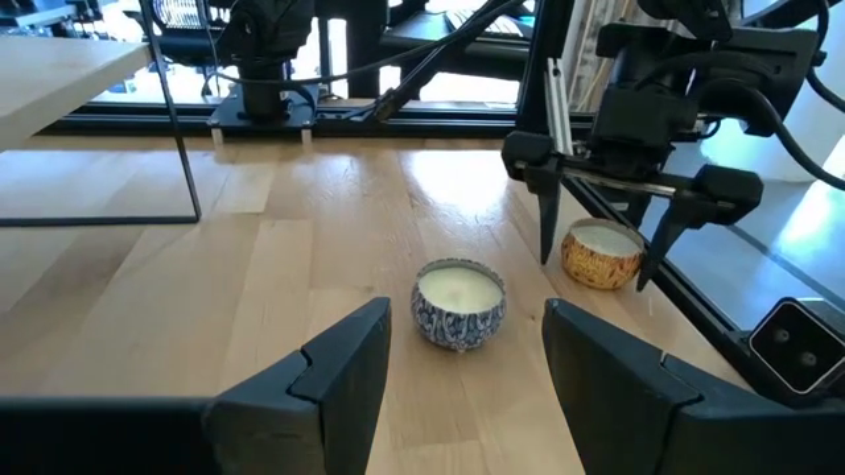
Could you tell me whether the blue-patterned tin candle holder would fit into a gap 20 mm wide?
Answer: no
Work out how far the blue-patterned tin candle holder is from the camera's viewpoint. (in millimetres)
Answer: 276 mm
